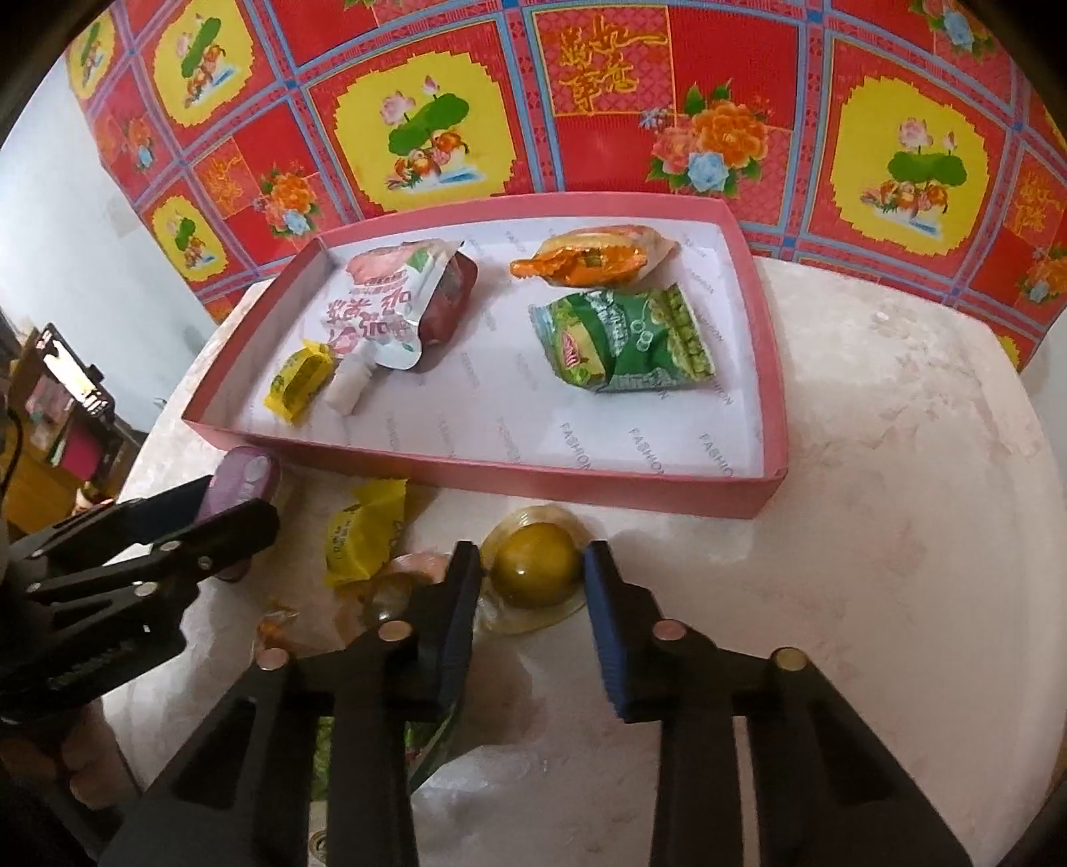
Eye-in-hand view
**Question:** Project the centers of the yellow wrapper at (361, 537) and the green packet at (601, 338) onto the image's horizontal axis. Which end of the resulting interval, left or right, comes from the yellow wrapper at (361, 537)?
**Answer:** Left.

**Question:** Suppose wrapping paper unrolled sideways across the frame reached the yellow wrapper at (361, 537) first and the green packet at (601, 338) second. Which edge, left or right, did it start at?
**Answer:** Left.

